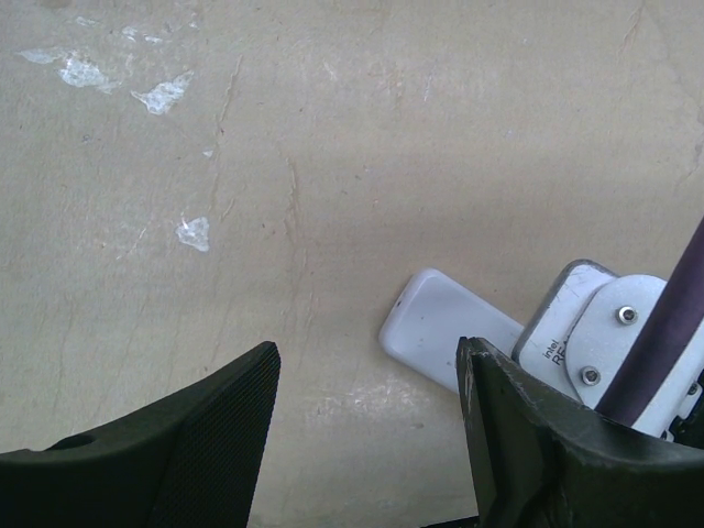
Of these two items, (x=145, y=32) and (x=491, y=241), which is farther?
(x=491, y=241)

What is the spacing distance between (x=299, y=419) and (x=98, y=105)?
0.190 metres

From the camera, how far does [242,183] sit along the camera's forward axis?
255 mm

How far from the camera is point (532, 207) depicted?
0.287 metres

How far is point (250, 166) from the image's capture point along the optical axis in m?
0.255

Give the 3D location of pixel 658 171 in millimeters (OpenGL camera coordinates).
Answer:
(210, 64, -304)

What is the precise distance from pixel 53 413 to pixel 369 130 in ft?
0.705

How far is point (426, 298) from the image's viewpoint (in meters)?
0.257

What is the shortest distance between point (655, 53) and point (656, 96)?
0.094 ft

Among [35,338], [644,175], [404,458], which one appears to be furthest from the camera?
[644,175]

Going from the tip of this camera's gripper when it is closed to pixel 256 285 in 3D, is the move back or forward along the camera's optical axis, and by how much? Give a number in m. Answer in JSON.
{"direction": "forward", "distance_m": 0.110}

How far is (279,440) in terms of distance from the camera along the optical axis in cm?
26.3

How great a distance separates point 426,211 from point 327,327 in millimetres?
87

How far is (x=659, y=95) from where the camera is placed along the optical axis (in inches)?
11.89

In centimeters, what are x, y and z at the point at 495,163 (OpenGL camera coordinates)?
(8.8, 6.1, -28.1)

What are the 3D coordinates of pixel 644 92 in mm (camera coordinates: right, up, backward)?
(197, 116, -299)

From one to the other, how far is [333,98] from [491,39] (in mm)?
105

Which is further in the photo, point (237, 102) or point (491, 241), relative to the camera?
point (491, 241)

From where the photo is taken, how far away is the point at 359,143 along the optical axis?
26.5 centimetres

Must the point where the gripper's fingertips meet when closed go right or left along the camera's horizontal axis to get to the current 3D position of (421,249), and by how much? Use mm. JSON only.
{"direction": "right", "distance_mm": 34}

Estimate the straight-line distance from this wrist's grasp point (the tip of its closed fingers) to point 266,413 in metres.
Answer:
0.037

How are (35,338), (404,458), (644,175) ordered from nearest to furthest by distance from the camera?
(35,338) → (404,458) → (644,175)

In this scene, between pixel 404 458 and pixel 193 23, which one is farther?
pixel 404 458

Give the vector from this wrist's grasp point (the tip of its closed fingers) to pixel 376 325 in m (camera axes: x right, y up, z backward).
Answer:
(0.007, -0.009, -0.123)

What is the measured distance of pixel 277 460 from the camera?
0.263 meters

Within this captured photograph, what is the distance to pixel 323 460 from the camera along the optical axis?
0.268m

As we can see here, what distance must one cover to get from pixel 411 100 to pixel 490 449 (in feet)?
0.685
